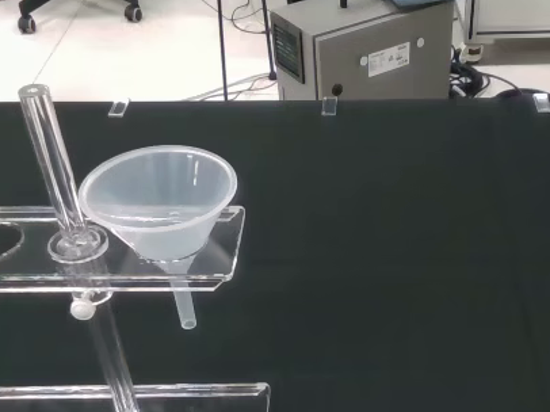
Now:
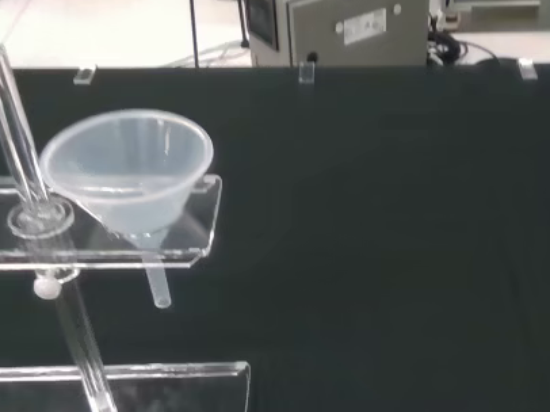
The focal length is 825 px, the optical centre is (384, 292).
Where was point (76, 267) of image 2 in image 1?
[109, 290]
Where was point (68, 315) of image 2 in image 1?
[101, 335]
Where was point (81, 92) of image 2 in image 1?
[115, 124]
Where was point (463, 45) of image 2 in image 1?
[486, 77]
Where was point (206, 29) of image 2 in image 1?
[235, 61]
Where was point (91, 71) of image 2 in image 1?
[124, 104]
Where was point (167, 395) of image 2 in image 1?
out of view
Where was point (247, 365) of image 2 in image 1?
[267, 386]
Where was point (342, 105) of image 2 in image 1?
[363, 137]
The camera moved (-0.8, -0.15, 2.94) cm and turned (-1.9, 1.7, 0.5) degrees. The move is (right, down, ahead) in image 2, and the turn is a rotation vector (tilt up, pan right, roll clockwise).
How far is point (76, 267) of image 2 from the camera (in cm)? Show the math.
In image 1: (109, 290)
Lens distortion: small
Corrected for the turn = (109, 290) rotated by (1.9, -1.7, -0.5) degrees = (81, 265)
Disparity in x = 81 - 76 = 5 px, too small to triangulate
Estimated depth ~ 46.1 cm
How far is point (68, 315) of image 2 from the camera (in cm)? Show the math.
In image 1: (101, 335)
Lens distortion: small
Corrected for the turn = (101, 335) rotated by (1.9, -1.7, -0.5) degrees = (74, 311)
Disparity in x = 74 - 68 = 6 px, too small to triangulate
Estimated depth ~ 52.5 cm
